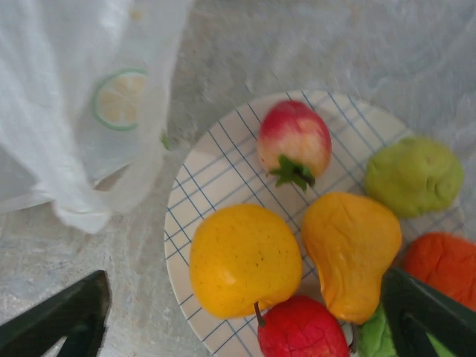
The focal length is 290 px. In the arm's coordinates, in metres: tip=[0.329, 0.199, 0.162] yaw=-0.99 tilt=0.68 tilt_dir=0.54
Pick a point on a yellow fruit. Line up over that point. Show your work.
Yellow fruit: at (245, 260)
Going straight down, the gripper lands at: (242, 267)
Gap right in the image ≈ 0.001 m
Gap up in the image ≈ 0.004 m
Image right, in the arm's axes = (cos(yaw), sin(yaw)) = (cos(-0.99), sin(-0.99)) = (0.549, -0.836)
Image up, in the arm's axes = (-sin(yaw), cos(yaw)) = (0.836, 0.549)
Move = gap right · image right + gap up · image up = 0.001 · (0.549, -0.836) + 0.004 · (0.836, 0.549) = (0.004, 0.001) m
Goal = tip + move = (0.329, 0.199) + (0.004, 0.001) = (0.333, 0.200) m
Length of the move = √(0.004² + 0.001²) = 0.004 m
Lined up to begin with (within 0.02 m)? 0.004 < 0.02, so yes
